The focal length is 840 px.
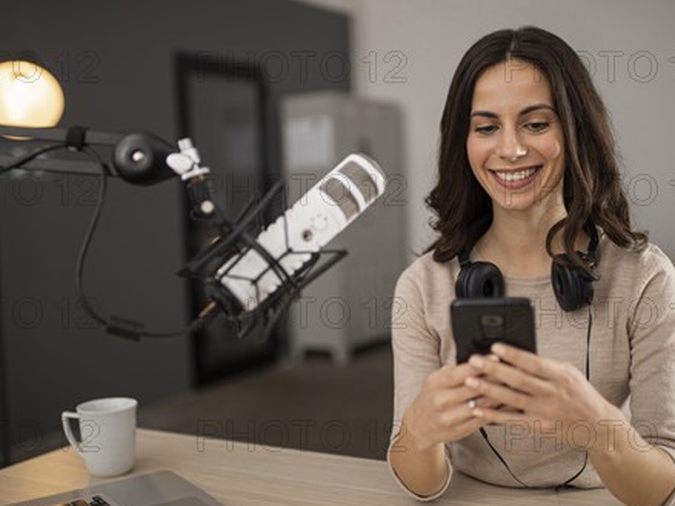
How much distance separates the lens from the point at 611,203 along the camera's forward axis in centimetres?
132

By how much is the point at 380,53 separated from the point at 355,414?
2.70 m

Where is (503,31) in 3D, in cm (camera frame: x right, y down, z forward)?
(26, -34, 130)

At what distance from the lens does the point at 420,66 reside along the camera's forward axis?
1.89 m

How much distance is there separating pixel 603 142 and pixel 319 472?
67 centimetres

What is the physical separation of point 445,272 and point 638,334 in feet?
1.04

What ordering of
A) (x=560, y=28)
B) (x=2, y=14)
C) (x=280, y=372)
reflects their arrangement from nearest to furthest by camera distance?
(x=560, y=28) → (x=2, y=14) → (x=280, y=372)

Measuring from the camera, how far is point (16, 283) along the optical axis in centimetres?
380

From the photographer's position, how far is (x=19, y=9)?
12.5 feet

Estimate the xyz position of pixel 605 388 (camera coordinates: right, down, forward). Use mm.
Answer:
(411, 208, 1295)

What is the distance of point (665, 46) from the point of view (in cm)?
165

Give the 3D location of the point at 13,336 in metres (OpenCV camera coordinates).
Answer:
(-1.45, 0.37, 3.79)

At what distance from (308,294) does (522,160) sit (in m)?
4.49

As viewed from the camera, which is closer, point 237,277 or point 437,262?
point 237,277

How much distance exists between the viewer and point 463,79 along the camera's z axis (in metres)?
1.32

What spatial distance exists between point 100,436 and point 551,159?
81 cm

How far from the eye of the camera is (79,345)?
4133mm

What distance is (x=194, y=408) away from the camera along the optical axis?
4575 mm

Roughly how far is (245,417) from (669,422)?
11.0ft

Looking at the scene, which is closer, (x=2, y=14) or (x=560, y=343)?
(x=560, y=343)

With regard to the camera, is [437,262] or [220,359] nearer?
[437,262]

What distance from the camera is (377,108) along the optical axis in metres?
5.92

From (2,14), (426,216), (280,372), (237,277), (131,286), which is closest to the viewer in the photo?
(237,277)
